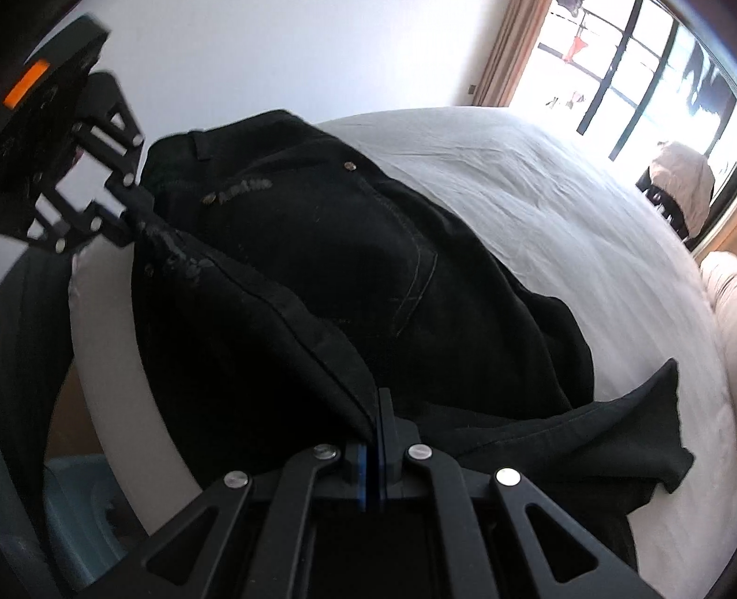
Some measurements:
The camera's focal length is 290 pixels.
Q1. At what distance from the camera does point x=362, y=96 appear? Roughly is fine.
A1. 117 centimeters

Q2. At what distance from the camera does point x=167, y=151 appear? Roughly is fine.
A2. 19 centimeters

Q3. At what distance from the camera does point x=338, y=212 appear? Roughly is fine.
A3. 19 centimeters

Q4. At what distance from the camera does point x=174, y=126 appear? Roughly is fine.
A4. 66 centimeters

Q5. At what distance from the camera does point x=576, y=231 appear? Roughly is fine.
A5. 30 centimeters

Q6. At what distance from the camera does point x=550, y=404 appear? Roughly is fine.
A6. 15 centimeters

